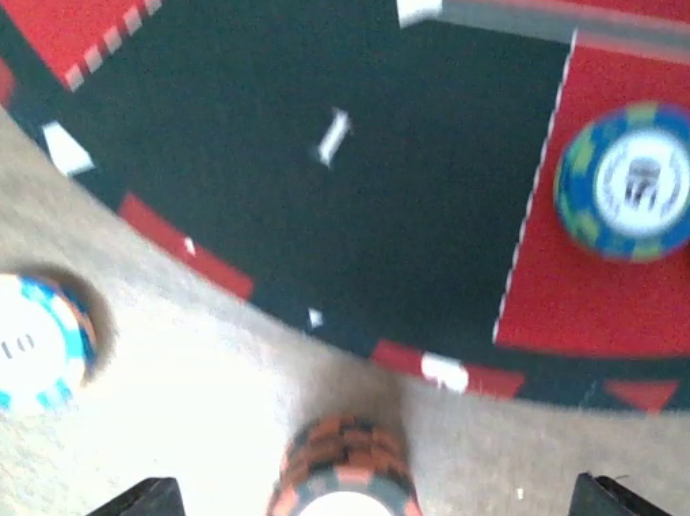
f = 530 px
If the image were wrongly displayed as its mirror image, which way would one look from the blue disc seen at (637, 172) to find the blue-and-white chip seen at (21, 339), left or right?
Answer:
right
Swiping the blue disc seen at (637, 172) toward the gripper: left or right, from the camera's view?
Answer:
left
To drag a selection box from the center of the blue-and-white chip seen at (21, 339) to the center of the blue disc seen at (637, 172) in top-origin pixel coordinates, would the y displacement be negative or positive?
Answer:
negative
